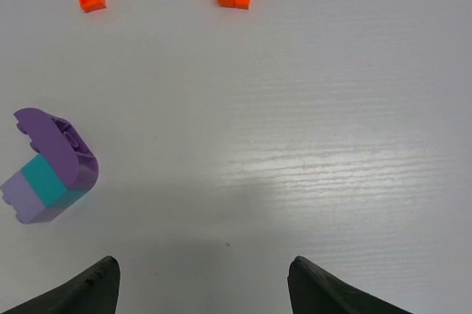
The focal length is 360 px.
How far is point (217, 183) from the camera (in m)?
0.254
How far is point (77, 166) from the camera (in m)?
0.233
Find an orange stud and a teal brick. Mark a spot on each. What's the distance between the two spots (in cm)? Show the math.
Orange stud: pixel (87, 0), depth ≈ 25.1 cm
Teal brick: pixel (39, 173), depth ≈ 23.6 cm
Difference in the image plane ≈ 12.6 cm
Depth difference = 25.1 − 23.6 = 1.5 cm
Distance = √(difference in the image plane² + depth difference²) = √(12.6² + 1.5²) = 12.7 cm
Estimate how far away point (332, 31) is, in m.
0.241
